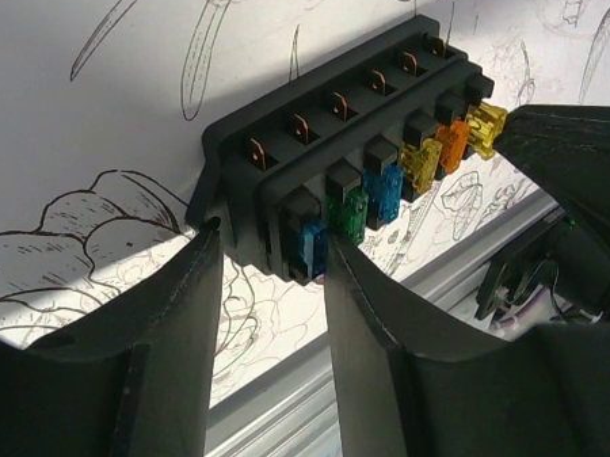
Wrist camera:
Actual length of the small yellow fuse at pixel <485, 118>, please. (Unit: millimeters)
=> 15 millimeters
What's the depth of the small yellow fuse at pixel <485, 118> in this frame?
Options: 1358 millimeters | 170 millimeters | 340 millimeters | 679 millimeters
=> 170 millimeters
